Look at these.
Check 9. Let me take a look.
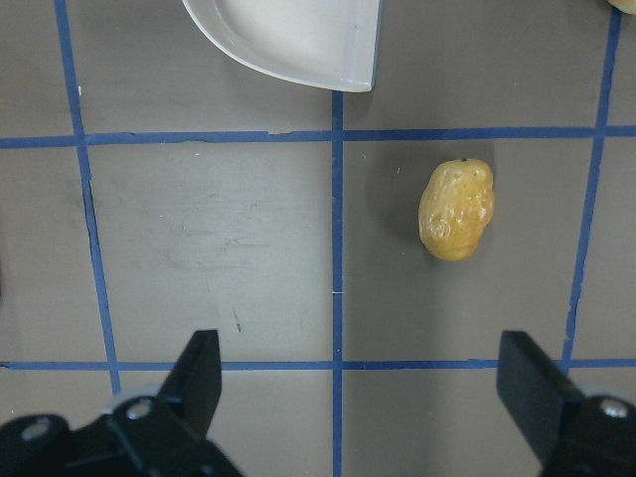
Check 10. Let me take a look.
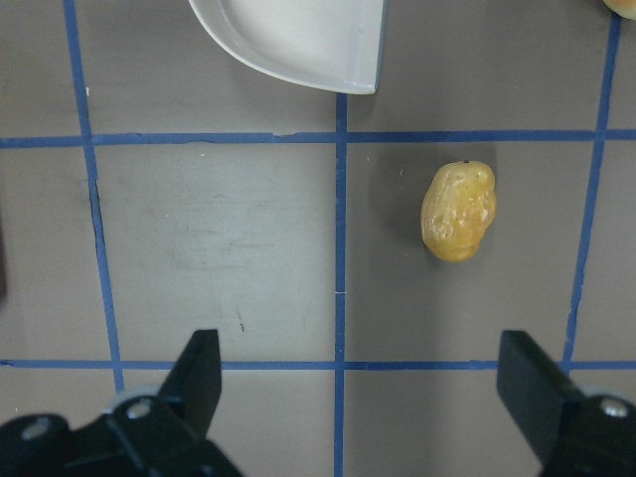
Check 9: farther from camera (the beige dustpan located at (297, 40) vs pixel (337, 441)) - Pixel (337, 441).
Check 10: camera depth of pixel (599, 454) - 89 mm.
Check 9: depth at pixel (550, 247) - 447 mm.
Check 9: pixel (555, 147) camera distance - 430 mm.
